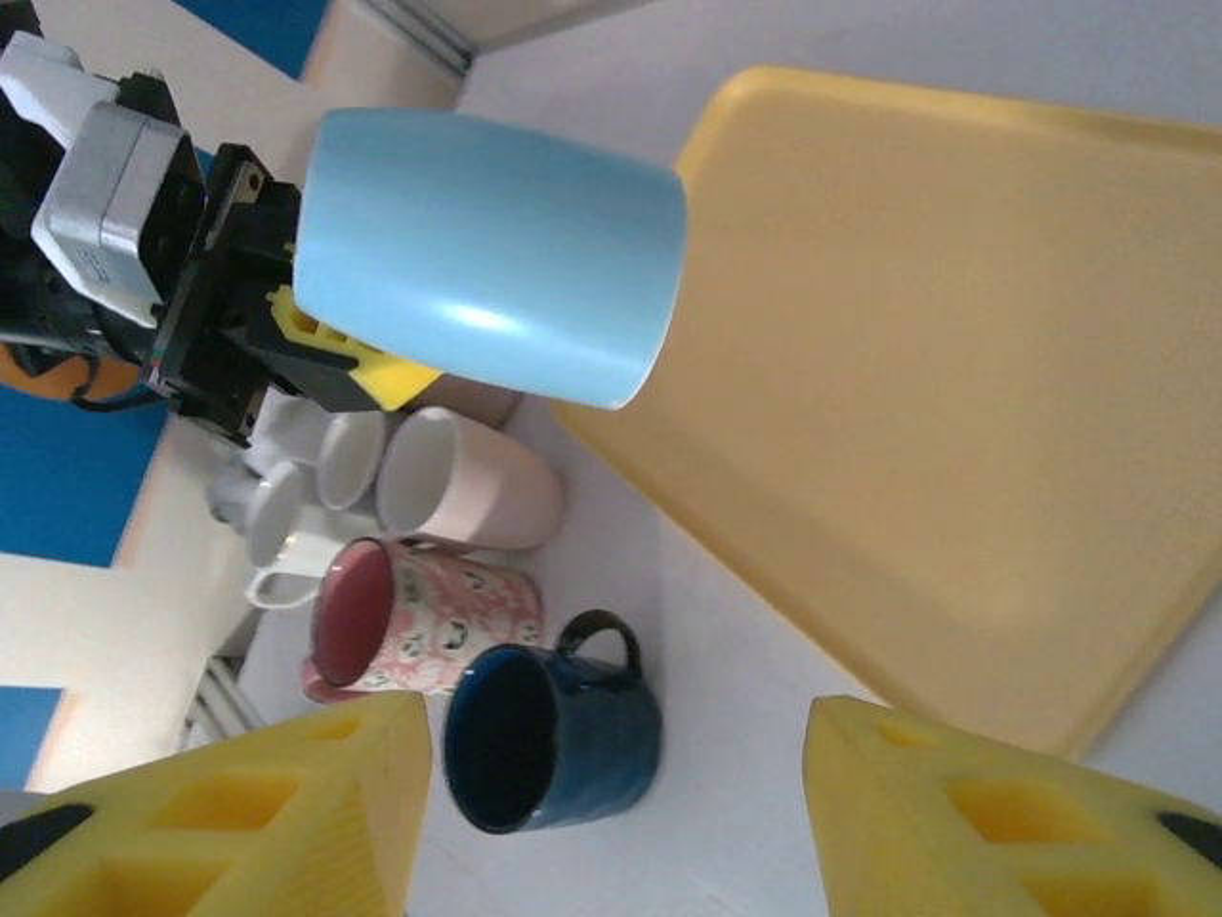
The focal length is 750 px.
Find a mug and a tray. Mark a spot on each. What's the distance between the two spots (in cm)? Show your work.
Mug: at (487, 258), depth ≈ 20.5 cm
Tray: at (917, 383), depth ≈ 36.2 cm
Difference in the image plane ≈ 18.4 cm
Depth difference = 36.2 - 20.5 = 15.7 cm
Distance = sqrt(difference in the image plane^2 + depth difference^2) = sqrt(18.4^2 + 15.7^2) = 24.2 cm
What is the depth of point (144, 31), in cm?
66.1
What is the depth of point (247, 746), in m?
0.075
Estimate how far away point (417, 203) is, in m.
0.199
